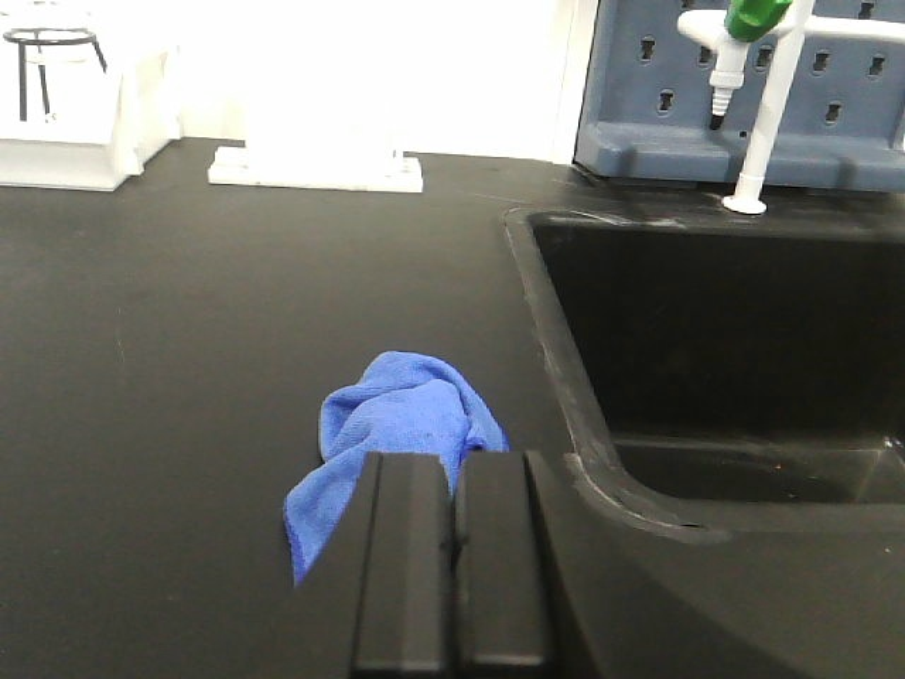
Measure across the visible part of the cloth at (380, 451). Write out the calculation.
Real span: about 10.4 cm
Endpoints: (286, 524), (469, 383)
Apparent span = sqrt((469 - 286)^2 + (524 - 383)^2) = 231 px
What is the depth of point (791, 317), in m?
0.761
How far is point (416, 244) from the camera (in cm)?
62.1
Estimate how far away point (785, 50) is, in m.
0.671
